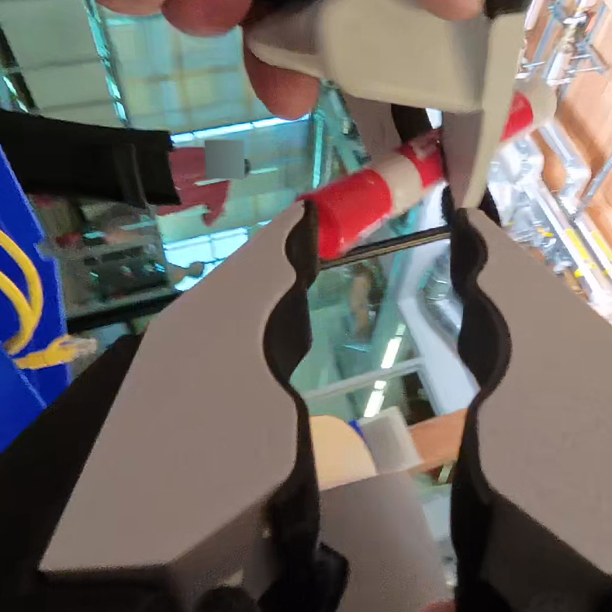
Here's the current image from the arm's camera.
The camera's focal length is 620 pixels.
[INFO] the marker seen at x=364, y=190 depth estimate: 6.2 inches
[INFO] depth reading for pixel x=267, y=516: 2.8 inches
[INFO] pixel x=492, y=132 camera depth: 6.5 inches
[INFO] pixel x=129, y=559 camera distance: 2.7 inches
